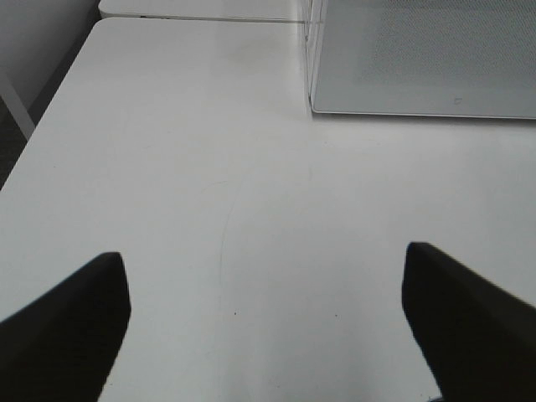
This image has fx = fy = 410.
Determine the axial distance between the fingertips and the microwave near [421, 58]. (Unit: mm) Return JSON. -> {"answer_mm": 392}
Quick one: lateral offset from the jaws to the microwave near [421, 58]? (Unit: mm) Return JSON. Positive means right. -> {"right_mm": 183}
